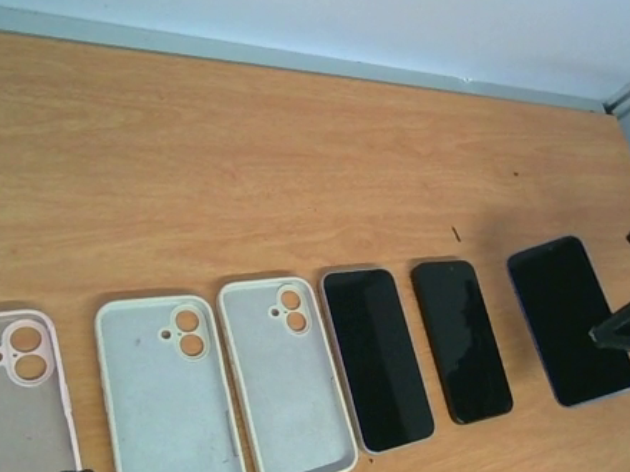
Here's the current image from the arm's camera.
> How long is the dark phone at (362, 302) at its longest point?
Approx. 14.4 cm
> Compute the depth of the dark phone at (362, 302) in camera coordinates.
Approx. 45.7 cm
